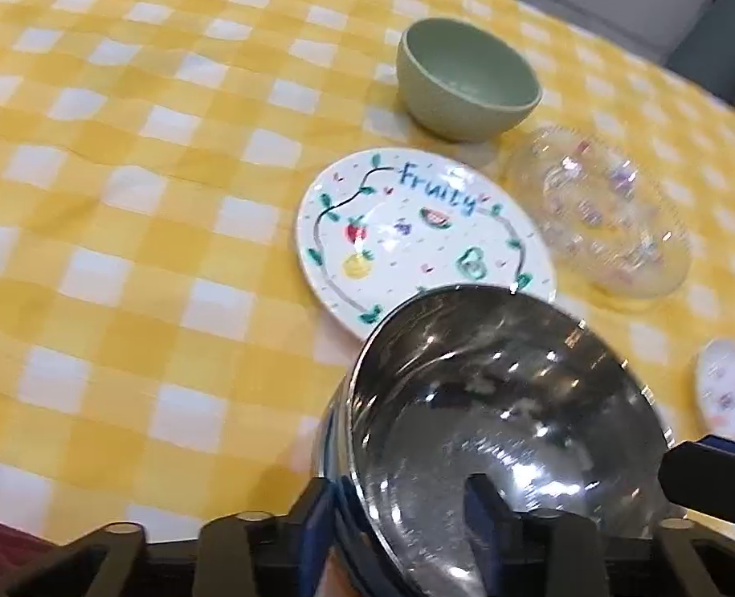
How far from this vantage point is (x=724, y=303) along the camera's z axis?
39.8 centimetres

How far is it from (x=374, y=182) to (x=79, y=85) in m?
0.194

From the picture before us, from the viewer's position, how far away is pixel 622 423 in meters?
0.196

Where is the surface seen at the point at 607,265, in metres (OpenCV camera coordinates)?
(0.154, -0.023, 0.366)

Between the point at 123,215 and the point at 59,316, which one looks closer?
the point at 59,316

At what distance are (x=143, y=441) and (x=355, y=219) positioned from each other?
159mm

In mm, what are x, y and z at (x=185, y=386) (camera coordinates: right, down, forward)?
(-79, 37, 250)

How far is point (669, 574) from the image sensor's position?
0.076 m

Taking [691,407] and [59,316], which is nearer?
[59,316]

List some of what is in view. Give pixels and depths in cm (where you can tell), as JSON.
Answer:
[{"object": "worktop", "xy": [3, 214], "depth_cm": 26.5}, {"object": "fruit plate", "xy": [417, 239], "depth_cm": 32.4}, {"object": "steel bowl", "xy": [501, 439]}]

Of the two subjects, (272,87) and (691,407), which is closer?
(691,407)

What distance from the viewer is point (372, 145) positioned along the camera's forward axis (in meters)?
0.363

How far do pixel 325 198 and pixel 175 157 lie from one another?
0.088 meters

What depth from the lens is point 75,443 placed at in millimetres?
221

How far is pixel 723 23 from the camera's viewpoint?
136.6 cm

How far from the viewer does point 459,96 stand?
0.335 m

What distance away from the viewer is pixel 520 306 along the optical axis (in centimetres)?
18.5

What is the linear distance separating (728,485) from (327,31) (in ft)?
1.317
